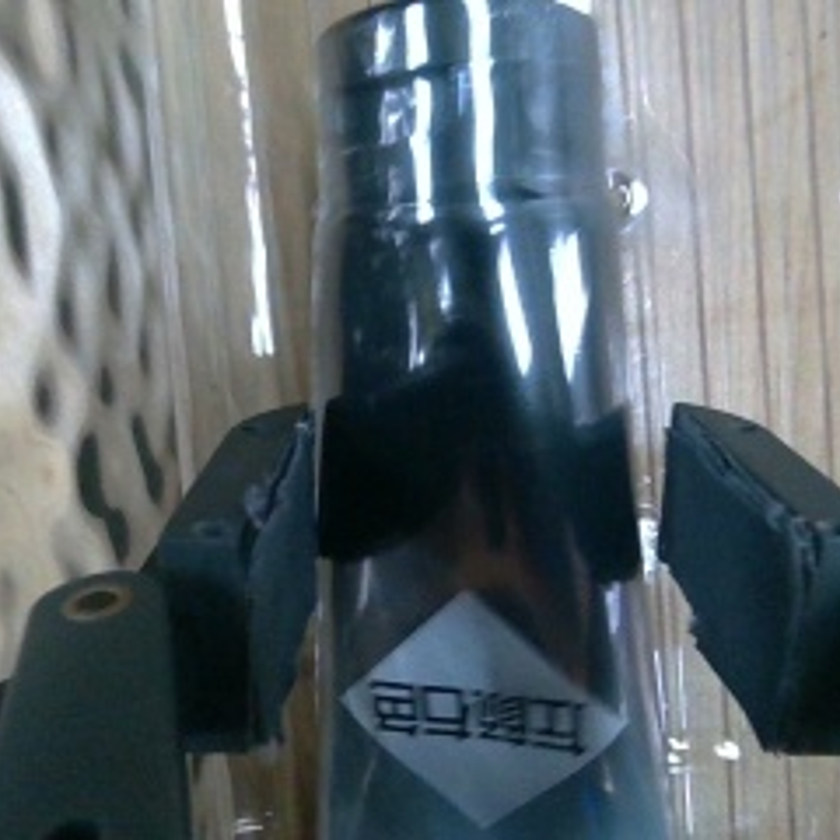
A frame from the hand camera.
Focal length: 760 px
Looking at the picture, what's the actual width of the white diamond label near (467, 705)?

Approx. 2.2 cm

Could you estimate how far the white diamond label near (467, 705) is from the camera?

Approx. 8.2 cm

